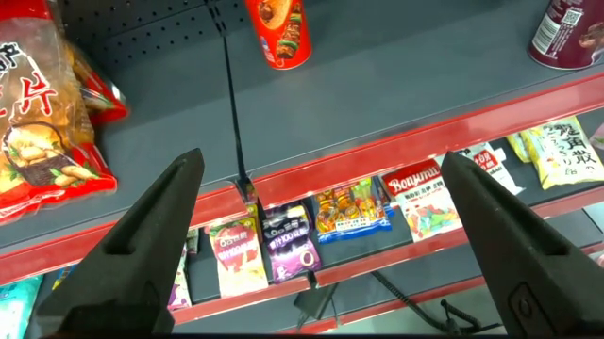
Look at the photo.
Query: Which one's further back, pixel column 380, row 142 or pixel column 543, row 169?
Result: It would be pixel column 543, row 169.
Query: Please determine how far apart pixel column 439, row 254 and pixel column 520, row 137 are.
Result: Roughly 46.1 cm in a straight line.
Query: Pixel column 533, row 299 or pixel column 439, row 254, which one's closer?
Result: That's pixel column 533, row 299.
